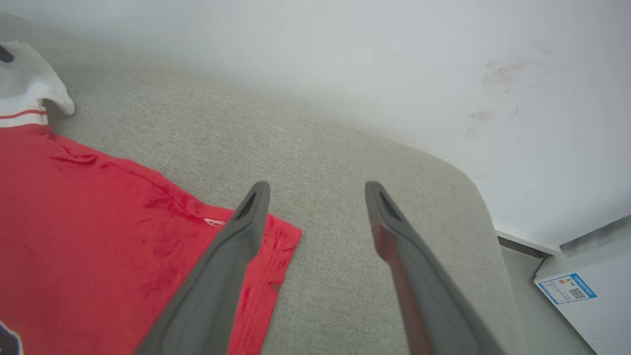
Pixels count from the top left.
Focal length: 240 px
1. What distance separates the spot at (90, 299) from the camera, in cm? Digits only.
16.9
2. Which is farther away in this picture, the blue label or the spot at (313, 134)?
blue label
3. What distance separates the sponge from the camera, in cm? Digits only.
no sponge visible
